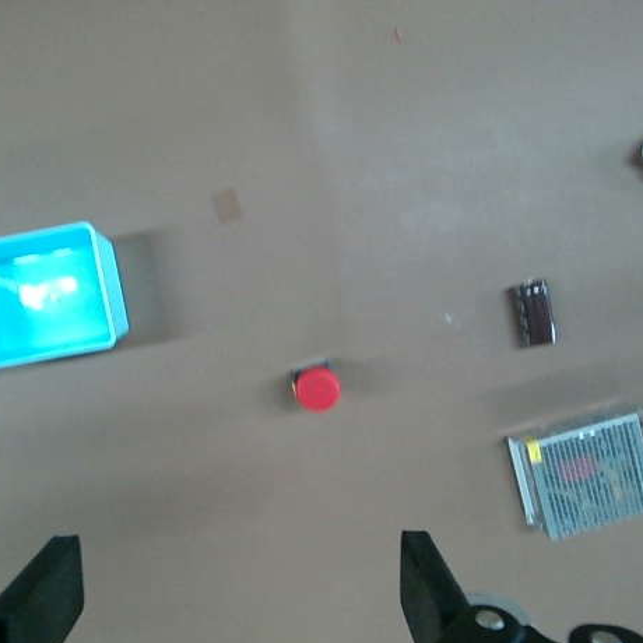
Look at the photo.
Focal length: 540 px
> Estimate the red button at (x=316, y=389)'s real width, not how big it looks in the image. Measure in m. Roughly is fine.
It measures about 0.04 meters.
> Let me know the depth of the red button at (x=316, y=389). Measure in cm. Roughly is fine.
Roughly 47 centimeters from the viewpoint.
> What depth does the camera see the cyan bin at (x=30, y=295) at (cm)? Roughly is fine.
Looks like 54 centimeters.
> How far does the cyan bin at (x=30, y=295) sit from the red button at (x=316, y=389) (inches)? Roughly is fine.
It's about 12 inches.
